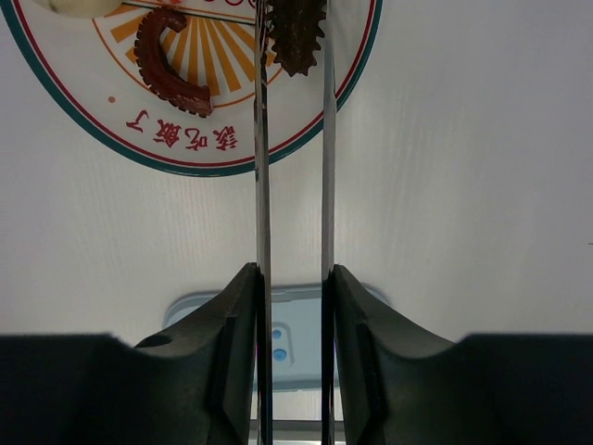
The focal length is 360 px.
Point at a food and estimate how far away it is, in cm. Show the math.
Location: (295, 19)
Opposite edges: (271, 38), (316, 38)
Size in pixels = 316 − 271 = 45 px
Physical size ≈ 2.4 cm
Depth = focal length × physical size / size in pixels = 360 × 2.4 / 45 = 19.2 cm
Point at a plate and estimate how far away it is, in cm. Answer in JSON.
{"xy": [81, 59], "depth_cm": 21.0}
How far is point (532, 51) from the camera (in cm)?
21.3
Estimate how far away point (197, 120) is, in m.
0.226
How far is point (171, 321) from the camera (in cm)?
29.1
